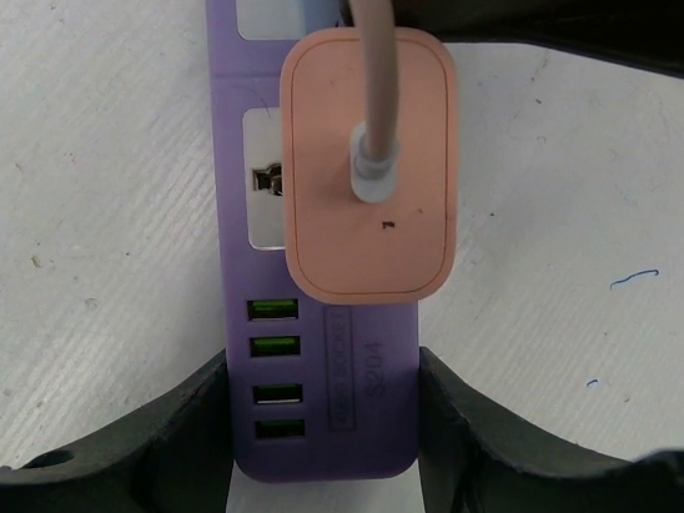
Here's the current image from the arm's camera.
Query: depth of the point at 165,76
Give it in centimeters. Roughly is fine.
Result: Roughly 15 centimeters from the viewpoint.
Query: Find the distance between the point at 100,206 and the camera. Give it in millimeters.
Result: Around 143 millimeters.
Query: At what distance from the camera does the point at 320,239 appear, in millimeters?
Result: Depth: 80 millimeters.
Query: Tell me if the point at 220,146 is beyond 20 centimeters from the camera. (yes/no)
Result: No
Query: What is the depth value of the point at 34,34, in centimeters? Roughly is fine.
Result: Approximately 14 centimeters.
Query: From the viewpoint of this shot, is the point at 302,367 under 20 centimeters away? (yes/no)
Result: Yes
